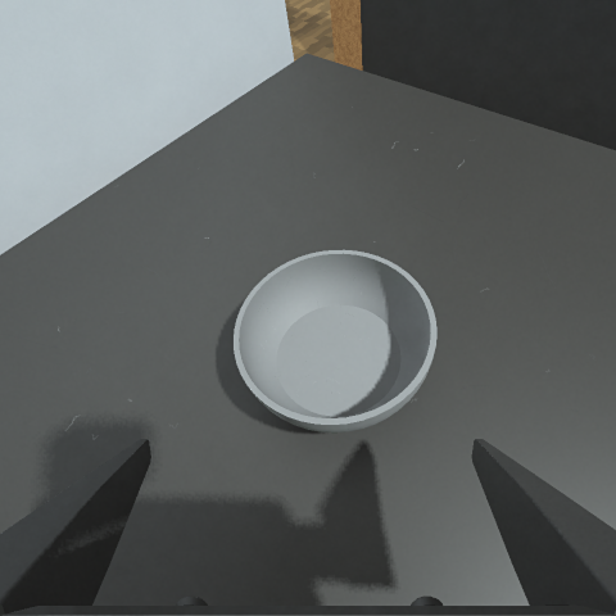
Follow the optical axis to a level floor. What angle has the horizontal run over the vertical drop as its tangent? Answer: Approximately 35 deg.
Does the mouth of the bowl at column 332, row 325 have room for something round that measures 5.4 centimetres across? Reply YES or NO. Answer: YES.
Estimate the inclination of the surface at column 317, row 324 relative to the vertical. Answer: Approximately 90 deg.
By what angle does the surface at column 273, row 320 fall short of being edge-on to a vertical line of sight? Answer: Approximately 33 deg.
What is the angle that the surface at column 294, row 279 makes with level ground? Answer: Approximately 80 deg.
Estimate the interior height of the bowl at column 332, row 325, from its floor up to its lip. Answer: Approximately 2.9 centimetres.
